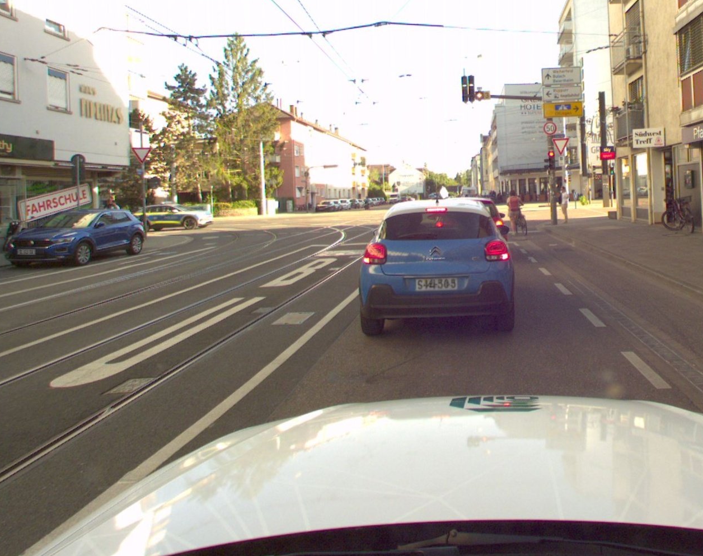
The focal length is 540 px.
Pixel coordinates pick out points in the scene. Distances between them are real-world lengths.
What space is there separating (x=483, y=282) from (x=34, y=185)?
23054 mm

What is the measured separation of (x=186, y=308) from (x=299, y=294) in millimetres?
1595

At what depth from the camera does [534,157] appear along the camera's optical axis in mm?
68708

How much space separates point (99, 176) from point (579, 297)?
28.8 m

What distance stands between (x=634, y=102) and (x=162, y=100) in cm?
5740

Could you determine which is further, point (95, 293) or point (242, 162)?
point (242, 162)

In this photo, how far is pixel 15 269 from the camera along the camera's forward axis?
1753cm

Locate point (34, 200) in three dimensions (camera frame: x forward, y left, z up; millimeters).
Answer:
(24208, 11587, 3174)

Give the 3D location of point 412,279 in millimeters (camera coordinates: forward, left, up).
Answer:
(5588, -654, -13)

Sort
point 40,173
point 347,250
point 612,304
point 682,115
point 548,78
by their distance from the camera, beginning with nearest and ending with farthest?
1. point 612,304
2. point 682,115
3. point 347,250
4. point 548,78
5. point 40,173

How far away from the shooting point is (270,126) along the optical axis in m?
61.7

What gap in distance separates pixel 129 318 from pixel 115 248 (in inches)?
450

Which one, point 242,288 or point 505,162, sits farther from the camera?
point 505,162

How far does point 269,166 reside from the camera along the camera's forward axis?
73131 mm

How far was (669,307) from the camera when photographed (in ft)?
20.3

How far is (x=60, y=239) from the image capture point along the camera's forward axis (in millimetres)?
17155

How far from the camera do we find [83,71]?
23798mm

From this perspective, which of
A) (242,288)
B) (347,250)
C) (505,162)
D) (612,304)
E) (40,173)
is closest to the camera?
(612,304)

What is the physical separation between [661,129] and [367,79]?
9896mm

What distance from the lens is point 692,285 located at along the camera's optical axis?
690 cm

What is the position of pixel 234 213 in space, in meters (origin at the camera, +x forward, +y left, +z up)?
(62.98, 11.74, 7.21)

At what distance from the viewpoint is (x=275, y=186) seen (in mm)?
64471

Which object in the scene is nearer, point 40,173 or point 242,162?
point 40,173
